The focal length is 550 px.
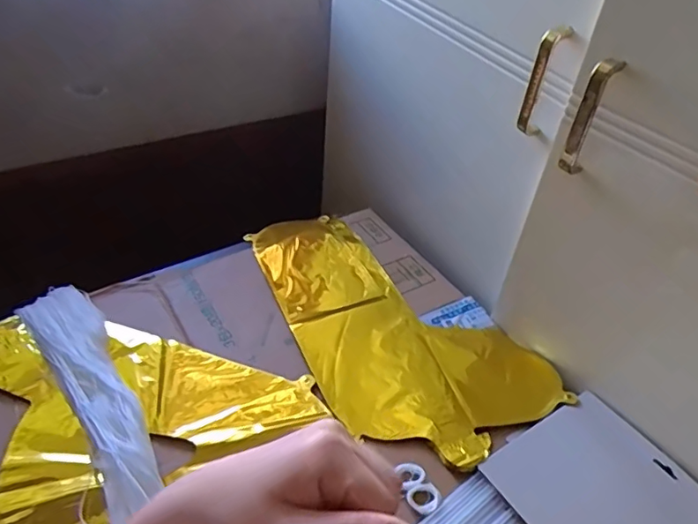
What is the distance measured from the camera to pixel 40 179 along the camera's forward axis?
94.7 cm

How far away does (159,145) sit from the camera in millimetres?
987

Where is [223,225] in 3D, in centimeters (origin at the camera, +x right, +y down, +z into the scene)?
(-26.2, -7.6, 114.4)

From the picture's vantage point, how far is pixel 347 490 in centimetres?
23.4

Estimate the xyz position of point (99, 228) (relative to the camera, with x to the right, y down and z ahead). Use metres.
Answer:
(-0.492, -0.065, 1.082)

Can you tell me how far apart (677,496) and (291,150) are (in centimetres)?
83.0

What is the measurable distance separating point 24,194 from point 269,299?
0.581 metres

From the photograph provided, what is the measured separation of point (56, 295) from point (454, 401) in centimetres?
45.9

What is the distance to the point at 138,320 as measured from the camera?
0.628 metres

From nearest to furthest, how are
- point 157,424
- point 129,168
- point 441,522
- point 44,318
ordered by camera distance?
point 441,522, point 157,424, point 44,318, point 129,168

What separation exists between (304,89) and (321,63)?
66 millimetres

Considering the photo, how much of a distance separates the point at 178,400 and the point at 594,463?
0.402 m

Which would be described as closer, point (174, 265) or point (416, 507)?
point (416, 507)

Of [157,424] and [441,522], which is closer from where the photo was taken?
[441,522]

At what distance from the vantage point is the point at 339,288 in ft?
2.240

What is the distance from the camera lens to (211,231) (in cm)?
115.5

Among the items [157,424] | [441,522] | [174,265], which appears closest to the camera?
[441,522]

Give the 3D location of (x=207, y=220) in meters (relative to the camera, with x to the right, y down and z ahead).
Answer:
(-0.292, -0.085, 1.133)

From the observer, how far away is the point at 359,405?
556mm

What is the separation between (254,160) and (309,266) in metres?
0.433

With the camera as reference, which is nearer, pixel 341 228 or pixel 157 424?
pixel 157 424

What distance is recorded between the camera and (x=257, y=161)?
106.8 cm

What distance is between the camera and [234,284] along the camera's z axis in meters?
0.681
